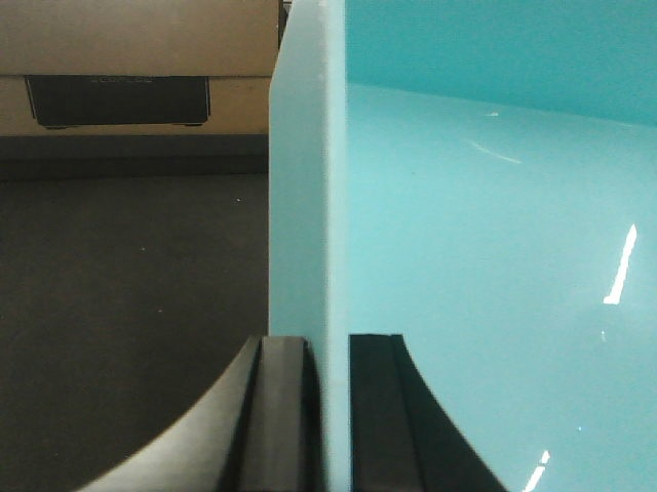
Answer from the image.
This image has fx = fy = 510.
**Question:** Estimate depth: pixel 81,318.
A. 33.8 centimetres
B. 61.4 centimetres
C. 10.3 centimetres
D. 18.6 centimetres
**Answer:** B

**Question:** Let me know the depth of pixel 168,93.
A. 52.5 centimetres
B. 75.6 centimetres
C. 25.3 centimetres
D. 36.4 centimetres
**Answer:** B

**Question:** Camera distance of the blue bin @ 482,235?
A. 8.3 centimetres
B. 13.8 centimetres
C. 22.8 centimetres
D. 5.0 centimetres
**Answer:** C

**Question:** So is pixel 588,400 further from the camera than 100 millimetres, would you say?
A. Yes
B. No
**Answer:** A

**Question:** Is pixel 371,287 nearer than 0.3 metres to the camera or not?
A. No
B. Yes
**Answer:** B

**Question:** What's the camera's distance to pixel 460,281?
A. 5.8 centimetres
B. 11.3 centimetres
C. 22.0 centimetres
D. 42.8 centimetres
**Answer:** C

